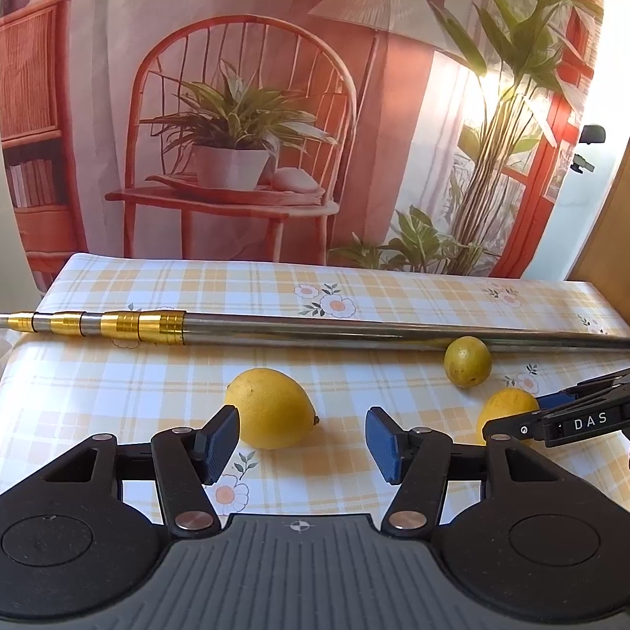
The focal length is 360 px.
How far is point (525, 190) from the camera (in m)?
0.64
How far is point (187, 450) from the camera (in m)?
0.10
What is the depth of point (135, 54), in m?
0.44
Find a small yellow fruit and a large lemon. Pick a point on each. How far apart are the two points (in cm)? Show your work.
Small yellow fruit: at (467, 357), depth ≈ 30.1 cm
Large lemon: at (276, 410), depth ≈ 22.5 cm
Gap across the image ≈ 16.6 cm
Depth gap = 30.1 - 22.5 = 7.6 cm
Total distance = √(gap across the image² + depth gap²) = √(16.6² + 7.6²) = 18.3 cm
